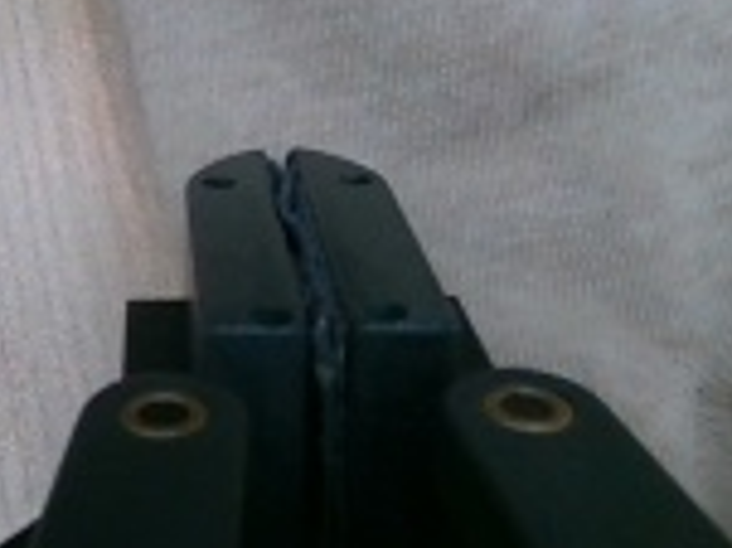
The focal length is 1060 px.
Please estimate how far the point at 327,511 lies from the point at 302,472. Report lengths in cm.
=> 0.4 cm
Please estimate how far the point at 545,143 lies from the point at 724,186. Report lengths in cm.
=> 1.9 cm
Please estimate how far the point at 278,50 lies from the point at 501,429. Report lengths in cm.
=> 6.5 cm
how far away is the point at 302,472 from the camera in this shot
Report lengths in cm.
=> 7.0 cm
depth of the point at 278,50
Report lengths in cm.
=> 11.7 cm
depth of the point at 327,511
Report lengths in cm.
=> 7.2 cm
